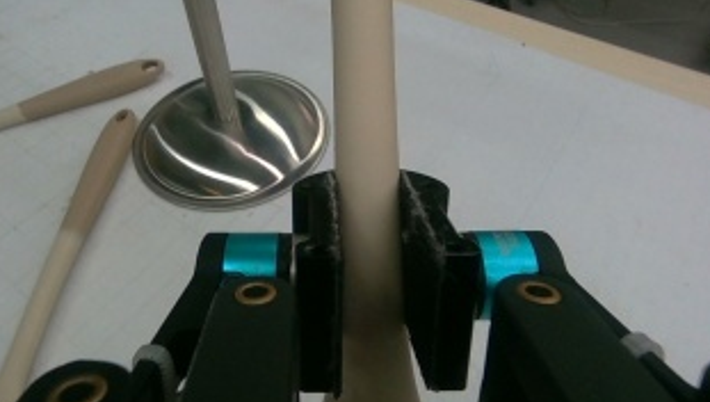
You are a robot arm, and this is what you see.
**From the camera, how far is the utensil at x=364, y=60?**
10.7 centimetres.

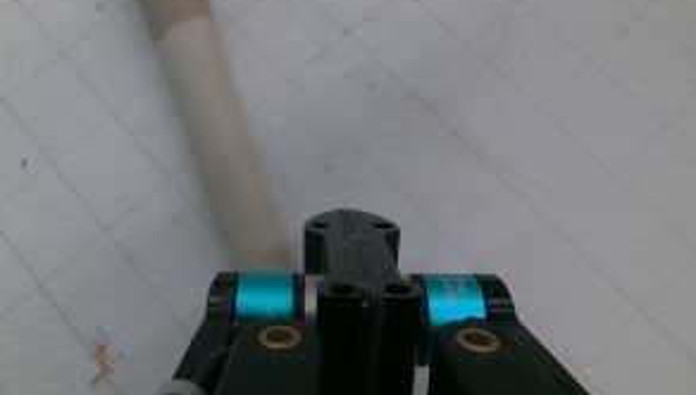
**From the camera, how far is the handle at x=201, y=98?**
13.0 centimetres.

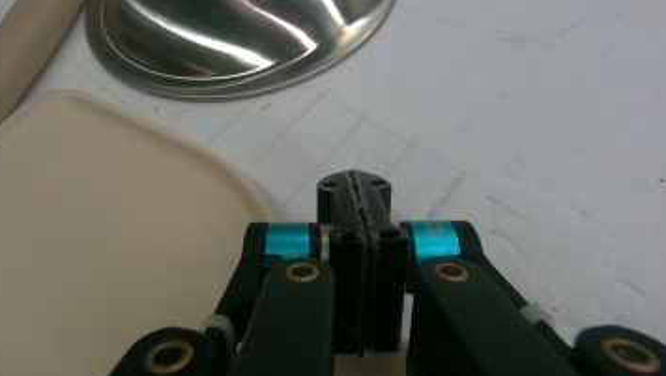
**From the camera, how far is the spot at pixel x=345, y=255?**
6.9 centimetres.

